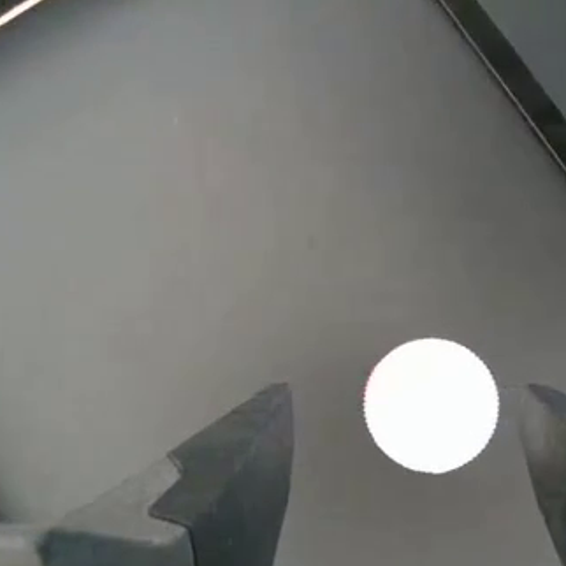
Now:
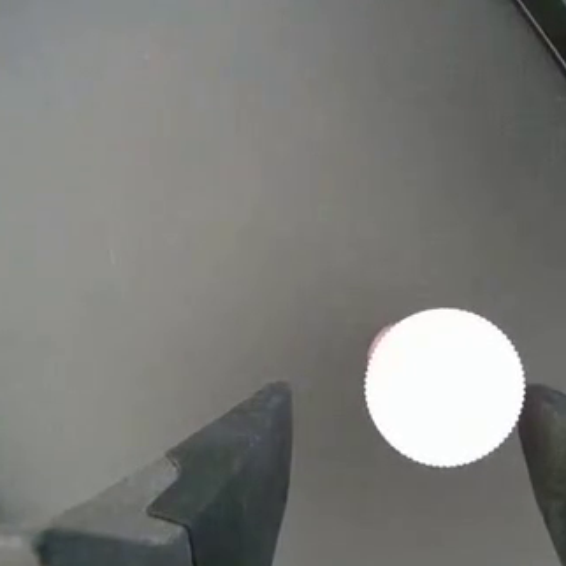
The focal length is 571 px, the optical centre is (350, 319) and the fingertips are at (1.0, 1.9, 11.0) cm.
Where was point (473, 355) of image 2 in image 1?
[456, 379]
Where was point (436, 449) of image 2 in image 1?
[428, 456]
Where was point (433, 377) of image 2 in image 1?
[422, 390]
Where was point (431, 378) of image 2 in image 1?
[421, 391]
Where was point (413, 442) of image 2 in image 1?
[408, 451]
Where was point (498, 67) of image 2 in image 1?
[481, 134]
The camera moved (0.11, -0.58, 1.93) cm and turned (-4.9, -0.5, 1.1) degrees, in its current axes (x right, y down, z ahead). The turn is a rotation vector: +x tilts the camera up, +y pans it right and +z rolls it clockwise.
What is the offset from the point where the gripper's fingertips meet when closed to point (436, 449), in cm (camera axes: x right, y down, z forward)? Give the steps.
In image 1: (428, 456)
Lens distortion: small
Corrected for the turn = (428, 456) rotated by (4.9, 0.5, -1.1) degrees = (434, 404)
Disparity in y = 404 − 449 = -45 px
Pixels from centre = 404 − 319 = 85 px
Depth = (focal length × move down − pixels from centre × move ahead) ÷ disparity = (571 × (-0.58) − 85 × 1.93) ÷ (-45) = (-331.18 − 164.05) ÷ (-45) = -495.23 ÷ (-45) = 11.0 cm
Right of the camera = (x − centre x) × depth ÷ focal length = (436 − 350) × 11.0 ÷ 571 = 1.7 cm
Down from the camera = (y − centre y) × depth ÷ focal length = (449 − 319) × 11.0 ÷ 571 = 2.5 cm
From the fingertips = (right, down, depth) − fingertips = (1.7, 2.5, 11.0) − (1.0, 1.9, 11.0) = (0.7, 0.6, 0.0) cm
Between the fingers? yes
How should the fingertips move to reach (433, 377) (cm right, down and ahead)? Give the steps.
In image 1: (422, 390)
Lens distortion: small
Corrected for the turn = (422, 390) rotated by (4.9, 0.5, -1.1) degrees = (427, 339)
Disparity in y = 339 − 377 = -38 px
Pixels from centre = 339 − 319 = 20 px
Depth = (focal length × move down − pixels from centre × move ahead) ÷ disparity = (571 × (-0.58) − 20 × 1.93) ÷ (-38) = (-331.18 − 38.6) ÷ (-38) = -369.78 ÷ (-38) = 9.7 cm
Right of the camera = (x − centre x) × depth ÷ focal length = (433 − 350) × 9.7 ÷ 571 = 1.4 cm
Down from the camera = (y − centre y) × depth ÷ focal length = (377 − 319) × 9.7 ÷ 571 = 1.0 cm
From the fingertips = (right, down, depth) − fingertips = (1.4, 1.0, 9.7) − (1.0, 1.9, 11.0) = (0.4, -0.9, -1.3) cm
Between the fingers? maybe
